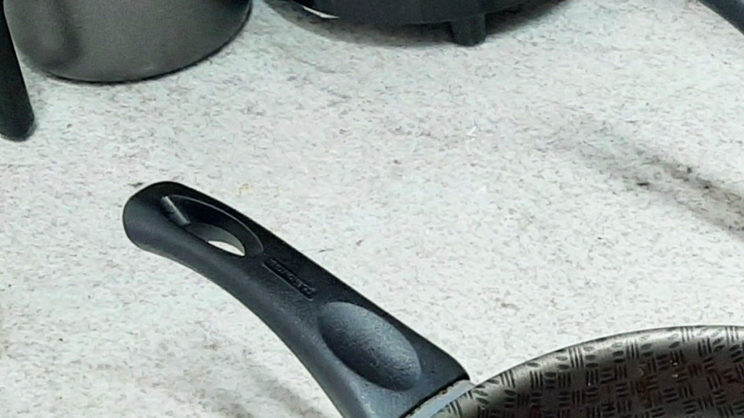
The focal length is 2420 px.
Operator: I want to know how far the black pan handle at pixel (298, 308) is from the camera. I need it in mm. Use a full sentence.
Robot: The z-distance from the camera to the black pan handle at pixel (298, 308) is 859 millimetres.
